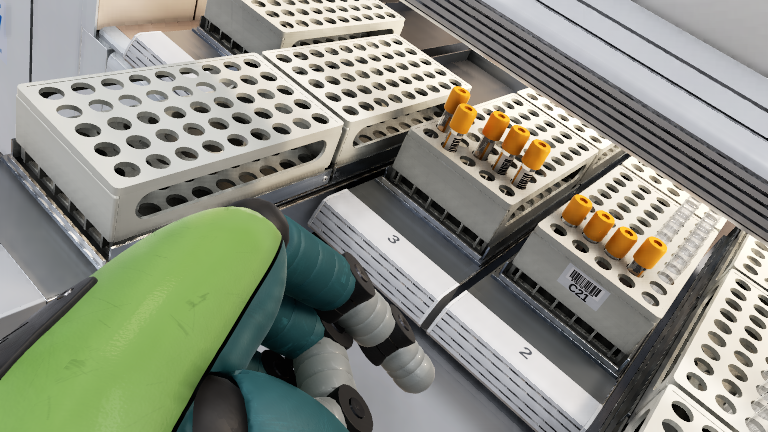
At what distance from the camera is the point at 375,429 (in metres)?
0.603

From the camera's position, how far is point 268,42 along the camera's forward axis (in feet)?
1.939

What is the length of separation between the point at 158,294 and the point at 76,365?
0.062 feet

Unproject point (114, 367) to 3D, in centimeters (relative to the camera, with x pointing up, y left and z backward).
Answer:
(-2.1, 3.7, -8.5)

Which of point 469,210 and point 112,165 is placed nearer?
point 112,165

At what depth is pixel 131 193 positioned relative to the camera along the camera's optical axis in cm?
35.5

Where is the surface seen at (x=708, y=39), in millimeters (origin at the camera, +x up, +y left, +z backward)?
(90, -165, -317)

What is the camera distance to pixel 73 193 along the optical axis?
37.7cm

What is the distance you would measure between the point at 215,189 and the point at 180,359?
0.357 metres

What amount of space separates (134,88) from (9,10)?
52.2cm

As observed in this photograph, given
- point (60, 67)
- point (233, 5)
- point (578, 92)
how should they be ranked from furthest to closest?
point (60, 67) > point (233, 5) > point (578, 92)

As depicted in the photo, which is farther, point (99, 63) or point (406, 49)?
point (99, 63)

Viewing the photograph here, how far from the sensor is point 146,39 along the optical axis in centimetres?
60.0

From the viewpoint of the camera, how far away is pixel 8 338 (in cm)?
9.9

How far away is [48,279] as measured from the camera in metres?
0.359

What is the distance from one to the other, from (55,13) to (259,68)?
0.384 meters

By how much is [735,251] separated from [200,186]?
548 millimetres

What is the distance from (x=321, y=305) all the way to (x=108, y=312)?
0.265ft

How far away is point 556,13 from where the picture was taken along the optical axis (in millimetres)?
339

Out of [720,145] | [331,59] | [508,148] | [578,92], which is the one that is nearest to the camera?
[720,145]

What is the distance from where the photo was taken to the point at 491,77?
0.838 m

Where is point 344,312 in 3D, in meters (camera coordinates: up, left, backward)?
(-0.028, 0.011, -0.181)

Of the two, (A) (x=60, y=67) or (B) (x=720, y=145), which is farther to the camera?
(A) (x=60, y=67)
